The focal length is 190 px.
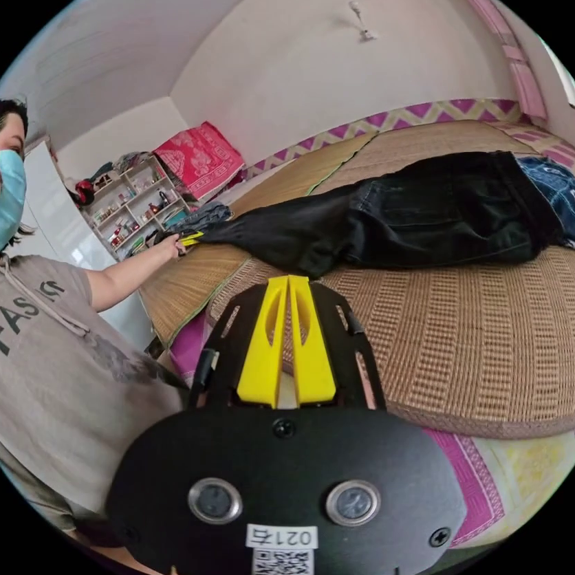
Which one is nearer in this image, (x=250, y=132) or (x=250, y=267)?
(x=250, y=267)

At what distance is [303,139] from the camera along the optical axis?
77.88 inches

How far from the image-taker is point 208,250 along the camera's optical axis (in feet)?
2.495

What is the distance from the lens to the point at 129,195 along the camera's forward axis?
2181mm

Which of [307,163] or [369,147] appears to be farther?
[307,163]

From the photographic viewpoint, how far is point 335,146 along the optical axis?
1.520 meters

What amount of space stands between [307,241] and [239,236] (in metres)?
0.299

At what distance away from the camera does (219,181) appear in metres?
2.609

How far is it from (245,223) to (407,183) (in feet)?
1.848

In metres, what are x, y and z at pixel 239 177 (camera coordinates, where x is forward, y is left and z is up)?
(2.920, 0.829, 1.840)

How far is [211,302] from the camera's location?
0.428 metres

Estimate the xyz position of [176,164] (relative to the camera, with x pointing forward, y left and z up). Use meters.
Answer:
(2.236, 1.641, 1.770)

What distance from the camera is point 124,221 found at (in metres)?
2.243

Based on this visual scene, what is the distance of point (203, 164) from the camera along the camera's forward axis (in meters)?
2.441

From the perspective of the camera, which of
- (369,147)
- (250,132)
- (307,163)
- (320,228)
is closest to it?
(320,228)

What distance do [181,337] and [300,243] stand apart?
0.354 m

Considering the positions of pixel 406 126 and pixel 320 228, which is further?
pixel 406 126

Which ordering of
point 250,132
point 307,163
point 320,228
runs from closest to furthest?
point 320,228, point 307,163, point 250,132

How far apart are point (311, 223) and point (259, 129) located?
2.665 metres

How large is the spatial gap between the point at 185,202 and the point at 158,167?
2.455 ft

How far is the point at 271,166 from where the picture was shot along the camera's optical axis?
2.576 m

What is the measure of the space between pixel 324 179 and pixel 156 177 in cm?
309.1

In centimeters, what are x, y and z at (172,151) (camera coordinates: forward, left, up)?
(216.8, 173.4, 199.1)
